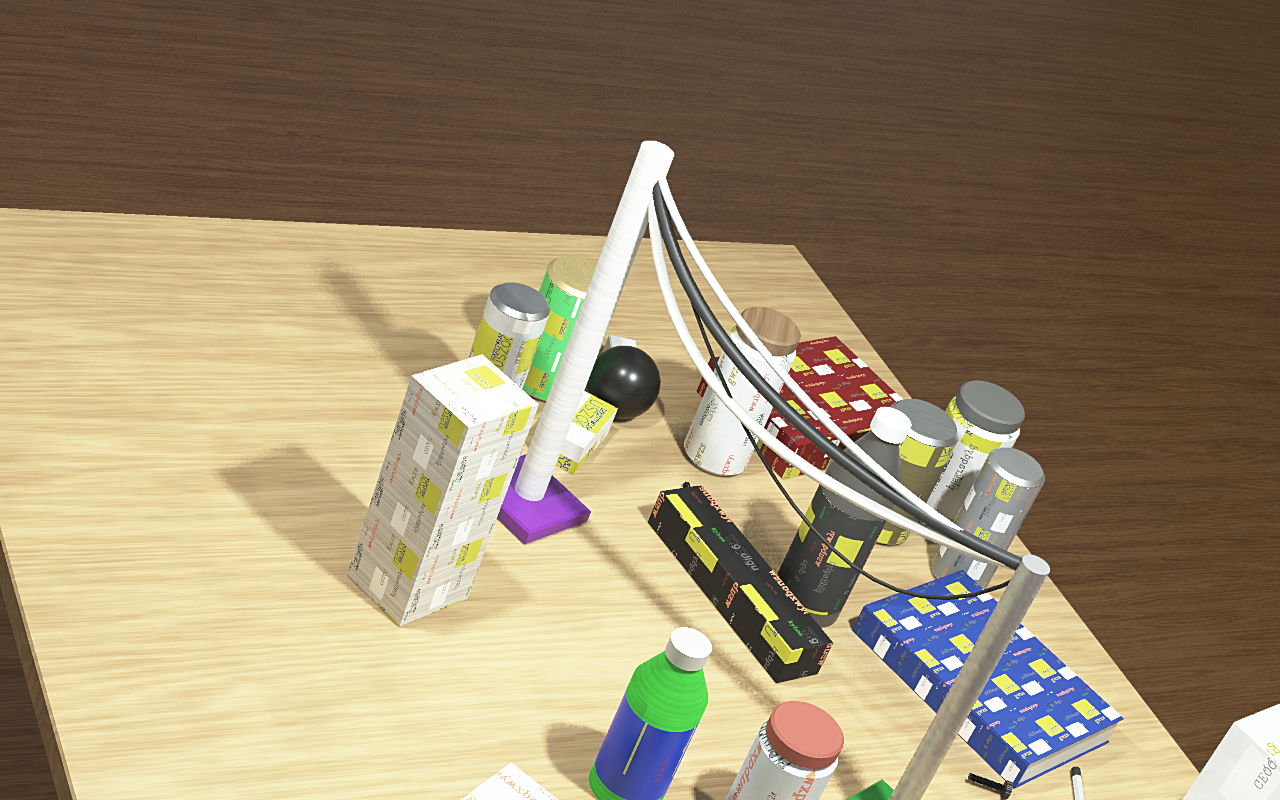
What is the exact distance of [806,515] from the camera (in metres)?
1.75

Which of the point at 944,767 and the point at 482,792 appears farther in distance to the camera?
the point at 944,767

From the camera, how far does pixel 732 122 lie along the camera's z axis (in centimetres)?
420.0

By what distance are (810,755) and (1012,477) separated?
0.42 metres

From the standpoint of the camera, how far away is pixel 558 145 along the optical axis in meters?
3.88

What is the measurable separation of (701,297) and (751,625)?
0.952ft

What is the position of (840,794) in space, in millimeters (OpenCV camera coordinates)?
(153, 301, 1616)

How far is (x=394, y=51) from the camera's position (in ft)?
13.04

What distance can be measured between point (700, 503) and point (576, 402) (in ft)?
0.53

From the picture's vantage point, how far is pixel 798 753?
147.9cm

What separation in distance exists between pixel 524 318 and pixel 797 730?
0.45 metres

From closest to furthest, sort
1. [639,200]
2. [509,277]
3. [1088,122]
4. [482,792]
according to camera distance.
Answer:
[482,792] < [639,200] < [509,277] < [1088,122]

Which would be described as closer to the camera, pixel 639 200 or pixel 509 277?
pixel 639 200

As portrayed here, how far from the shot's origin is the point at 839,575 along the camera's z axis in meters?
1.74

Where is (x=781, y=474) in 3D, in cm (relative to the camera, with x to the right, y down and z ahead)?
(12.9, 6.8, 193.4)

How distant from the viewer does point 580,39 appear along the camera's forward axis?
4.28 meters

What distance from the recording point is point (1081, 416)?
3.70 meters
